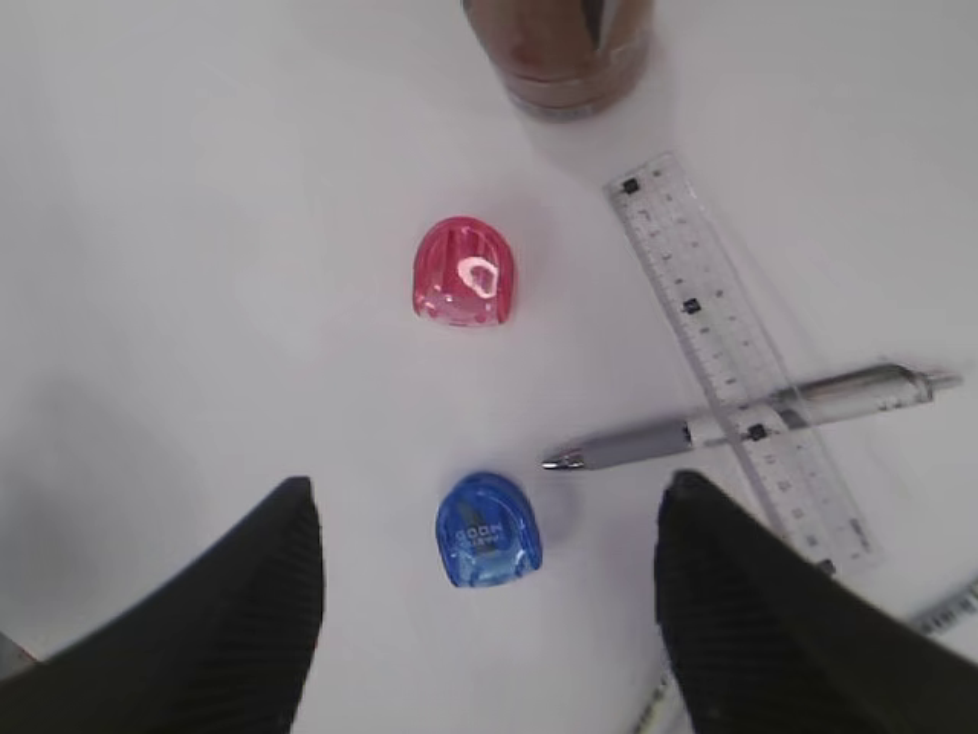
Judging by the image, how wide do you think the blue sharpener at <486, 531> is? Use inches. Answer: 1.5 in
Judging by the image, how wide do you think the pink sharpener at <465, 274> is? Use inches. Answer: 1.5 in
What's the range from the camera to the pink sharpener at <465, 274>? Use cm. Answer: 27.8 cm
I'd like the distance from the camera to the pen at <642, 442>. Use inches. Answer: 10.9 in
